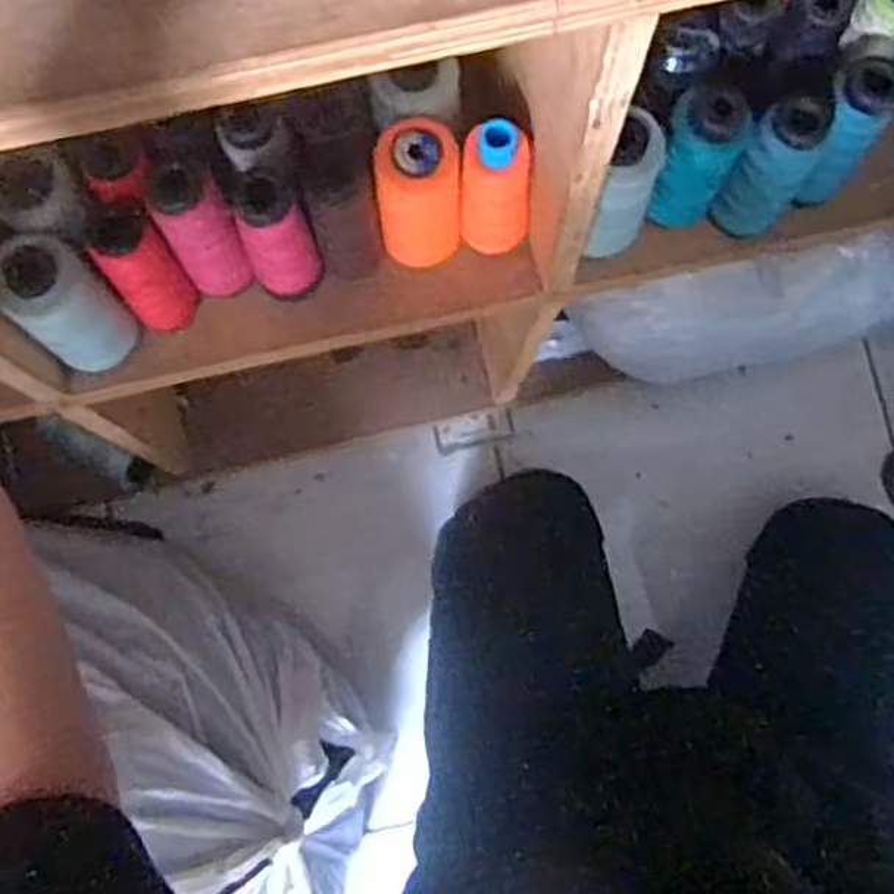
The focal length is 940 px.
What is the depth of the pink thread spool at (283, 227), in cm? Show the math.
Opposite edges: (252, 171), (299, 297)
Real span ~ 8.4 cm
Span in pixels = sqrt((299 - 252)**2 + (297 - 171)**2) = 134 px
Distance from the camera = focal length * real span / span in pixels = 940 * 8.4 / 134 = 58.9 cm
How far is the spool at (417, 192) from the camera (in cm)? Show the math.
Opposite edges: (417, 116), (419, 269)
Real span ~ 9.5 cm
Span in pixels = sqrt((419 - 417)**2 + (269 - 116)**2) = 153 px
Distance from the camera = focal length * real span / span in pixels = 940 * 9.5 / 153 = 58.4 cm
